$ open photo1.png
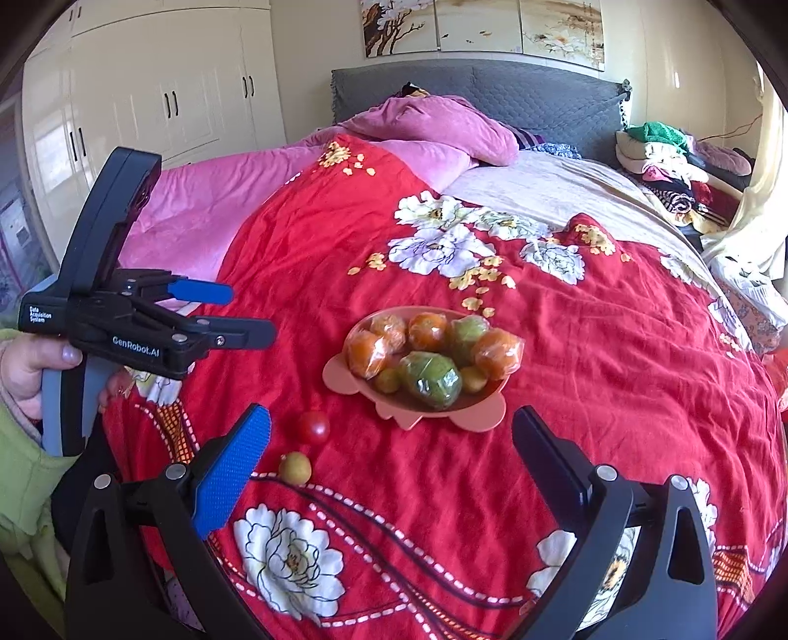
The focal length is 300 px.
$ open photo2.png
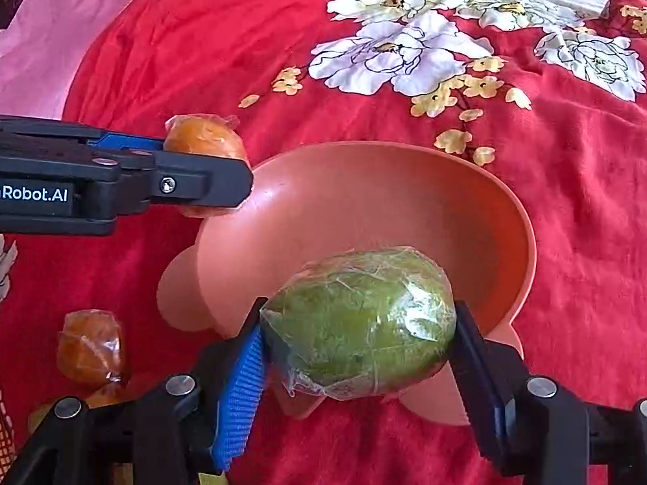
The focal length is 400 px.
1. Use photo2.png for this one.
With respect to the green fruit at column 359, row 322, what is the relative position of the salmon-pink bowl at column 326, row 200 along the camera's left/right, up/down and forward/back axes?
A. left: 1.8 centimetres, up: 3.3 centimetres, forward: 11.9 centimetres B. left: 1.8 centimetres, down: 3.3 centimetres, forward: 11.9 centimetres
A
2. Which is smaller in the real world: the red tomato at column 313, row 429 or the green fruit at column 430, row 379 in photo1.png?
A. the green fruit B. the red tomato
B
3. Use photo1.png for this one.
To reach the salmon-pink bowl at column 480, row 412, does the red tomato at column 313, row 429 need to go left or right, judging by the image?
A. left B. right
B
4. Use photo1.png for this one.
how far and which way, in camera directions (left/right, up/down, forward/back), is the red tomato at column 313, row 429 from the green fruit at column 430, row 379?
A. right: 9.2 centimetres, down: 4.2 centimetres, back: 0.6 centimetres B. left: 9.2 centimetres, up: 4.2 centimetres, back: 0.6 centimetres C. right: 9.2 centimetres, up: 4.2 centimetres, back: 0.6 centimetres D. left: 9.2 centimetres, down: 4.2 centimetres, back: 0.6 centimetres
D
